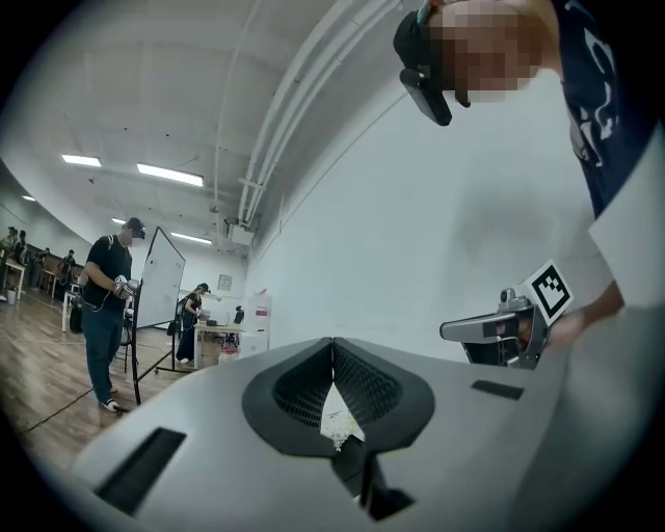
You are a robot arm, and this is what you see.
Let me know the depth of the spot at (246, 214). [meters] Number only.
2.726
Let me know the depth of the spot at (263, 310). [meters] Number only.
1.686
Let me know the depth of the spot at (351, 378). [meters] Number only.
0.082
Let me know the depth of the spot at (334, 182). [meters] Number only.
1.029
